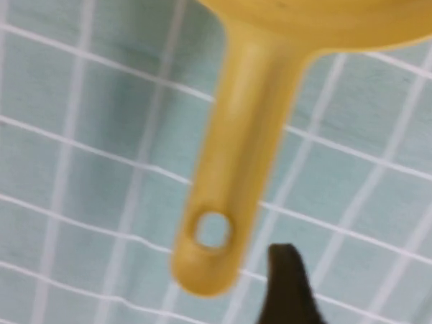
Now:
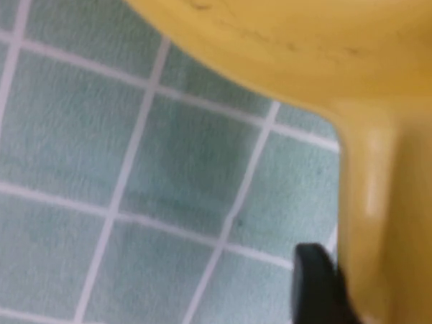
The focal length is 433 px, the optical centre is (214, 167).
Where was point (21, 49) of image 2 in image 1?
out of view
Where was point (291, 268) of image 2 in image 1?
[292, 131]
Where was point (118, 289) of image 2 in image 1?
[170, 139]
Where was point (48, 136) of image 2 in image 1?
[127, 23]
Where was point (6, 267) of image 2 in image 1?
[98, 117]
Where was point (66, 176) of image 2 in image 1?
[138, 52]
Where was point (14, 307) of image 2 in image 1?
[102, 147]
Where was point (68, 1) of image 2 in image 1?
out of view
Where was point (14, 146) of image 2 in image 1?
[106, 29]
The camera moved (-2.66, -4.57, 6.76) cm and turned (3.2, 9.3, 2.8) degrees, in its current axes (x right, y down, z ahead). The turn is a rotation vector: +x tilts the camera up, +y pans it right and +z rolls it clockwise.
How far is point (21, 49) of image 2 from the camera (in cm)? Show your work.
In image 1: out of view, so can't triangulate
Depth by eye ≈ 12.9 cm
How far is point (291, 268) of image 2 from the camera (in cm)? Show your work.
In image 1: (292, 131)
Lens distortion: small
Without the rotation = (292, 131) rotated by (-3.2, -9.3, -2.8) degrees = (220, 154)
Parallax in y = 154 - 268 = -114 px
Pixels from centre = 154 - 167 = -13 px
Depth = (focal length · move down - pixels from centre · move ahead) / parallax = (433 · (-4.57) - (-13) · 6.76) / (-114) = (-1978.81 - (-87.88)) / (-114) = -1890.93 / (-114) = 16.6 cm
